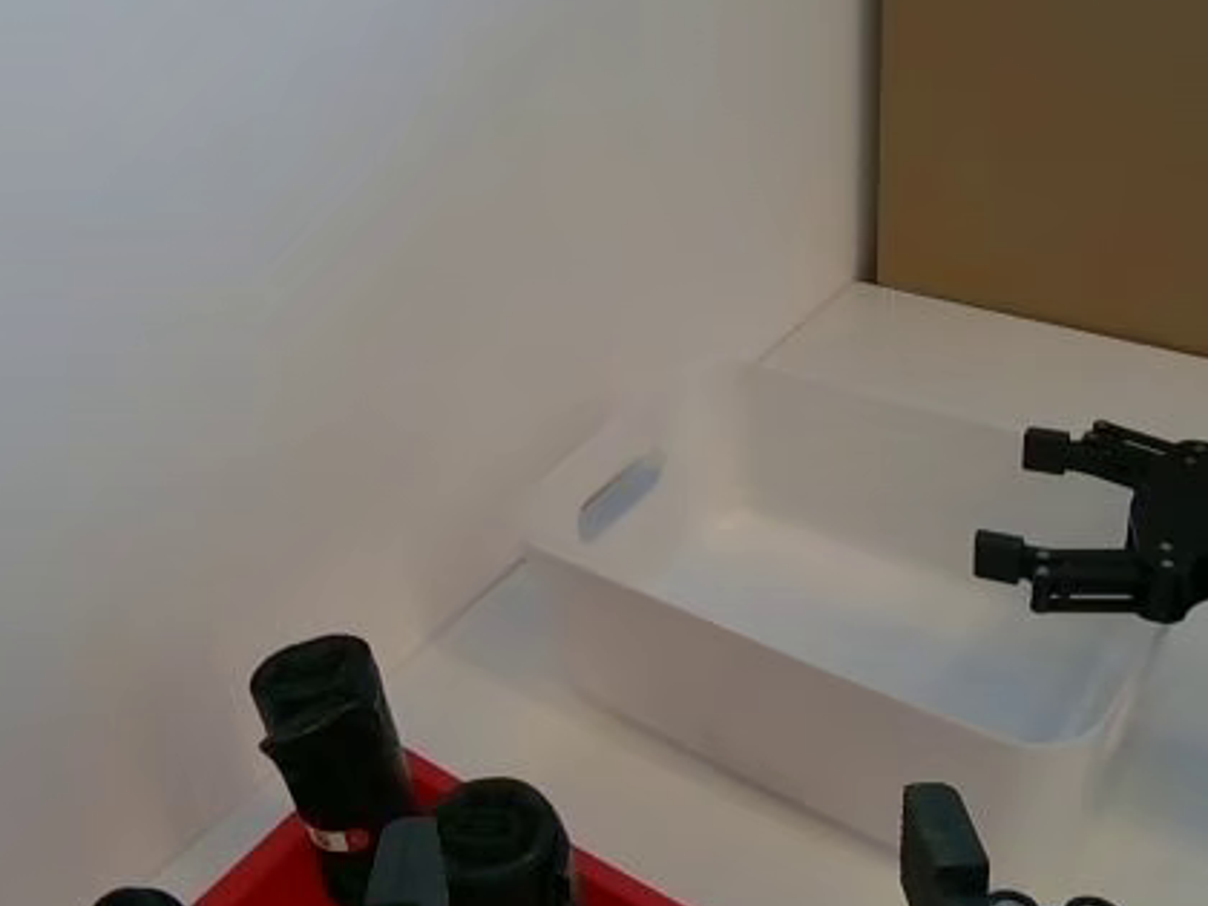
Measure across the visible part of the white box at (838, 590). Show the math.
Real span ≈ 21.7 cm
Edge pixels: (766, 787), (905, 409)
Apparent span = √((905 − 766)² + (787 − 409)²) = 403 px
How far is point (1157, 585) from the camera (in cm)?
40.0
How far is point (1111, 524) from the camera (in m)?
0.58
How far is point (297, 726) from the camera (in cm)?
41.5
